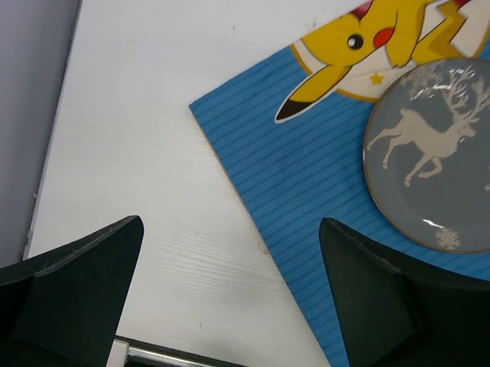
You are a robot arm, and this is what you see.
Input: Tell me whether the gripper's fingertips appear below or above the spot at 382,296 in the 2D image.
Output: Above
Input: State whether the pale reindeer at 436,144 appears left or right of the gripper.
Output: Right
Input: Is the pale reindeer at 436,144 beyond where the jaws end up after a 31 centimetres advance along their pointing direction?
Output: No
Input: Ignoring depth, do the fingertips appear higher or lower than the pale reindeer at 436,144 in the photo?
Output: Lower
